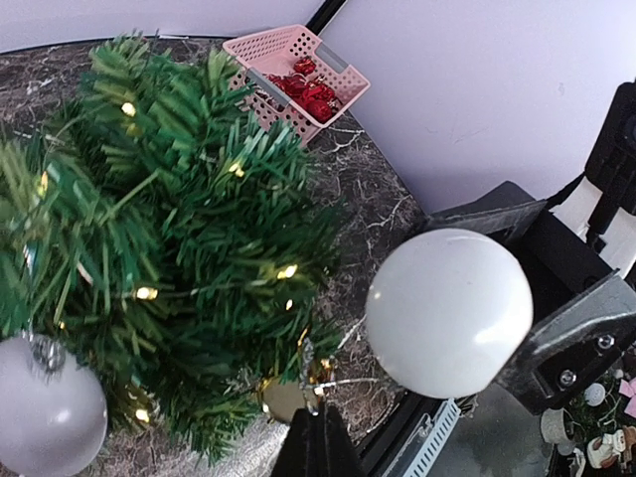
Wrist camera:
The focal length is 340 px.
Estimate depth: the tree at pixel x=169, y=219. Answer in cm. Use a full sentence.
In camera coordinates, the tree at pixel x=169, y=219 has a depth of 10.9 centimeters.
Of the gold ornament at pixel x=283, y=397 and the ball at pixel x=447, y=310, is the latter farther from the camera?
No
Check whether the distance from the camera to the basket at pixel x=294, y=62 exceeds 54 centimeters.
Yes
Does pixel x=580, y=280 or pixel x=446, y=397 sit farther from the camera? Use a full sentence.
In terms of distance to the camera, between pixel x=580, y=280 and pixel x=446, y=397 the larger belongs to pixel x=580, y=280.
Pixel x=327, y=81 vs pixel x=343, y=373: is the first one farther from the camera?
Yes
